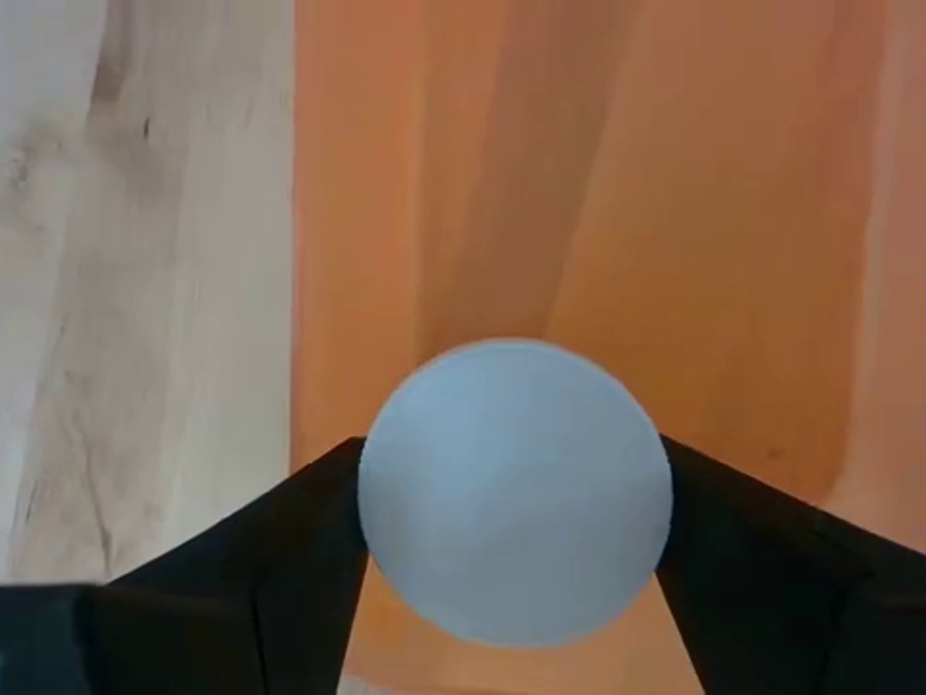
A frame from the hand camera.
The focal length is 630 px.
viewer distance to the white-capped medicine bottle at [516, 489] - 8.7 centimetres
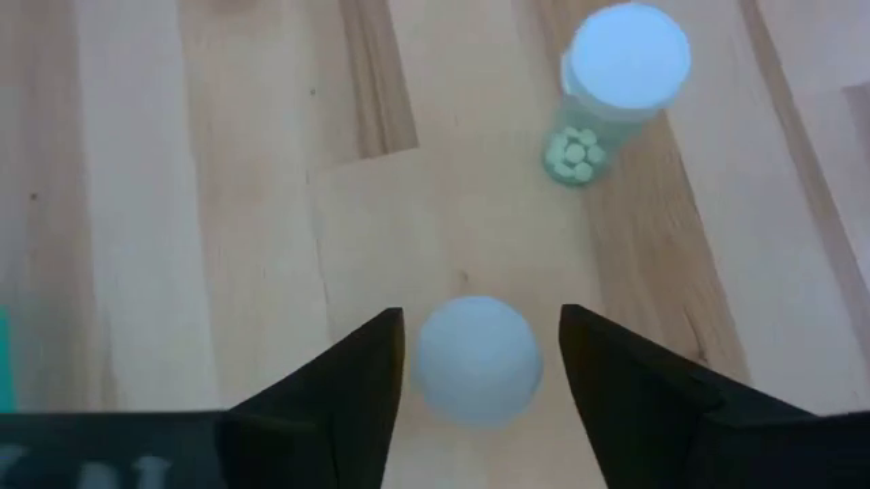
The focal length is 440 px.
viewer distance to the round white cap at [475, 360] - 8.9 centimetres
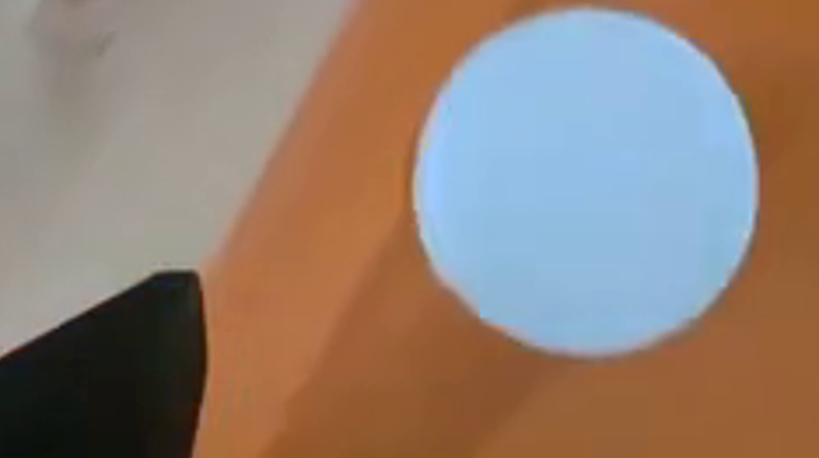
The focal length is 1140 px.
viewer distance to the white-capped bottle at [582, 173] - 15.0 centimetres
